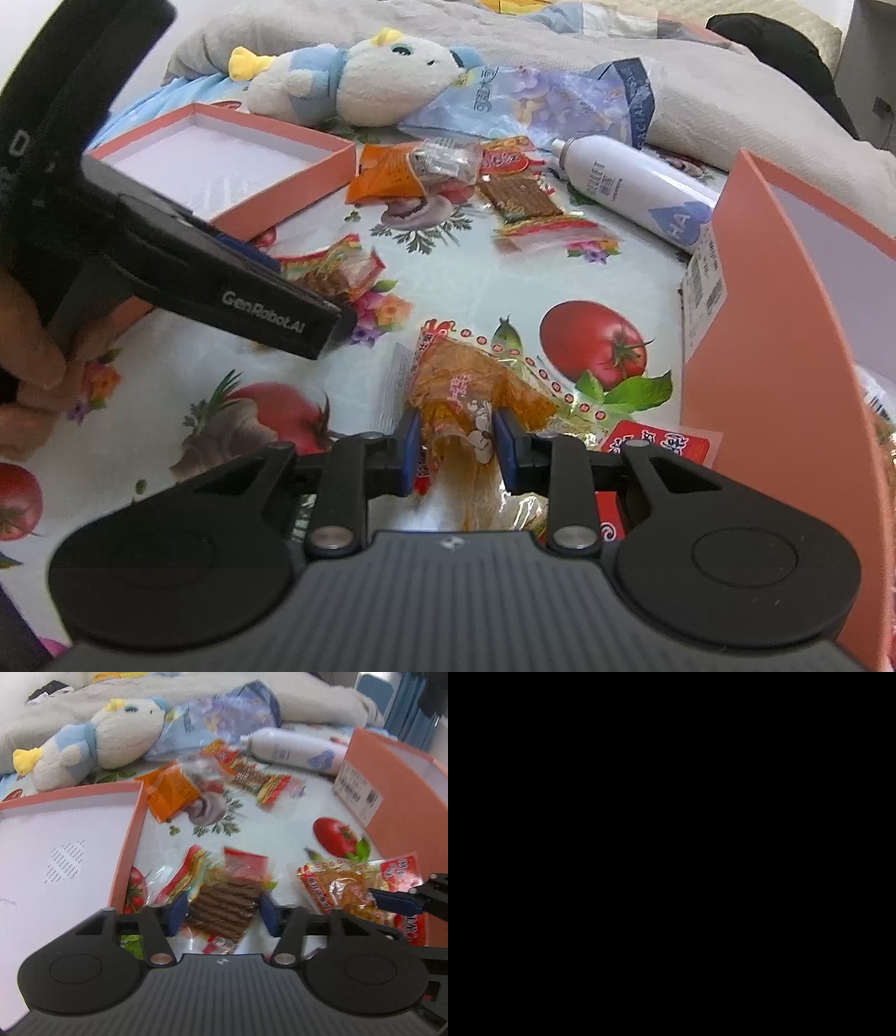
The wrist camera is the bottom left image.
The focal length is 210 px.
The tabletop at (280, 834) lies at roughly 22.9 cm from the camera.
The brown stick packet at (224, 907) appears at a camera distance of 14.9 cm.
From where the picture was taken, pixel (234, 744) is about 31.8 cm away.
